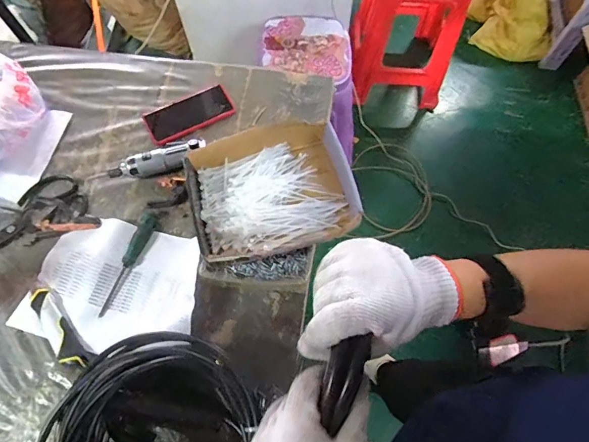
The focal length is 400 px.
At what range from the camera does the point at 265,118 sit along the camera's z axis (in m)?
0.79

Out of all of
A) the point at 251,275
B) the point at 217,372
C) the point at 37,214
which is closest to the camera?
the point at 217,372

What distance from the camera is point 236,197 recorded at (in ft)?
2.08

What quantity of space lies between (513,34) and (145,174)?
204.6 centimetres

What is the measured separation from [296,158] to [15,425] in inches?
22.87

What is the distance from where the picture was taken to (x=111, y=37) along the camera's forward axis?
1804 mm

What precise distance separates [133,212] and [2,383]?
0.32 metres

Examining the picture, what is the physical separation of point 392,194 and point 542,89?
3.126 ft

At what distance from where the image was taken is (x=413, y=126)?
177.7cm

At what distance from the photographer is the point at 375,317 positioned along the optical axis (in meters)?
0.29

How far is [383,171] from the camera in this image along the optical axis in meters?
1.64

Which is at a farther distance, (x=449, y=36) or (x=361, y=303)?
(x=449, y=36)

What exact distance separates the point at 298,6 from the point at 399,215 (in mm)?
856

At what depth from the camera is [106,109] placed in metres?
0.79

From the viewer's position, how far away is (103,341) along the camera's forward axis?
61.8 cm

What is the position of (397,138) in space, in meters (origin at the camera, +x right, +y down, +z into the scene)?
(0.448, -0.358, 1.728)

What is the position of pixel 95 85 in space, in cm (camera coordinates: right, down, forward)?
(-39.9, -27.1, 80.1)

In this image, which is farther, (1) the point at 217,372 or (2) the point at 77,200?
(2) the point at 77,200

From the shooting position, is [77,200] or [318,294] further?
[77,200]

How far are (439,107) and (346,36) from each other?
0.74 meters

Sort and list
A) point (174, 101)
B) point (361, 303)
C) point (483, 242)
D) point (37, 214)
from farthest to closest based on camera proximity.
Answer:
point (483, 242) > point (174, 101) > point (37, 214) > point (361, 303)

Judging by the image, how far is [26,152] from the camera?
752 millimetres

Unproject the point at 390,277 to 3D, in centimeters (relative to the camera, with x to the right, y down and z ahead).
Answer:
(7.5, 4.4, 31.0)
